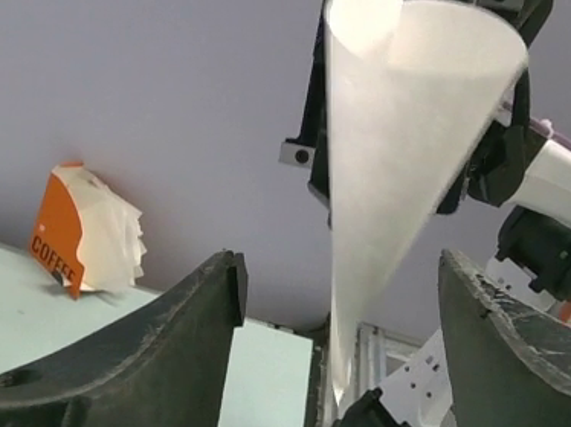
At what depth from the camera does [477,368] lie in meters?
0.108

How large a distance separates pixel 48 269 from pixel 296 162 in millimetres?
695

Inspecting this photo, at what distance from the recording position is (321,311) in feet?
3.101

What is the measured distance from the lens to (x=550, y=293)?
53.3 centimetres

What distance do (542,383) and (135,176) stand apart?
33.02 inches

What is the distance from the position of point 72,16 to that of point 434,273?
62.0 centimetres

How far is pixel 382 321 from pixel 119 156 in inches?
18.71

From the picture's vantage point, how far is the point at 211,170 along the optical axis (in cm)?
85.2

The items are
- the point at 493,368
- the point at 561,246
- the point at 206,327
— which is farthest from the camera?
the point at 561,246

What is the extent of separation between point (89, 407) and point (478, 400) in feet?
0.230

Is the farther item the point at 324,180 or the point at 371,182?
the point at 324,180

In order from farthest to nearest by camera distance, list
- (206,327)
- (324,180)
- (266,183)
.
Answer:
(266,183) → (324,180) → (206,327)

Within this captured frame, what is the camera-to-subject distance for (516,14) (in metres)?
0.284

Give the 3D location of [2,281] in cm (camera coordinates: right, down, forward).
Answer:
(-37.3, 8.9, 82.9)

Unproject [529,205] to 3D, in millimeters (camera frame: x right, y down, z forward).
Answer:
(187, -6, 442)

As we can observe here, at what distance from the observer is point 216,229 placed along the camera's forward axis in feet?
2.940

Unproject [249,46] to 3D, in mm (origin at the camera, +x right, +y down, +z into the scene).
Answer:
(-45, -214, 765)

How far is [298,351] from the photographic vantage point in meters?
0.877

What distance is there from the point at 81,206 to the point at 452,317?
0.765 meters

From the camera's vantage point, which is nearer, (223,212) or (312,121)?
(312,121)

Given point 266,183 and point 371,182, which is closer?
point 371,182

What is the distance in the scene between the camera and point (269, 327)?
0.936m

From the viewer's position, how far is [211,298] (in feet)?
0.404
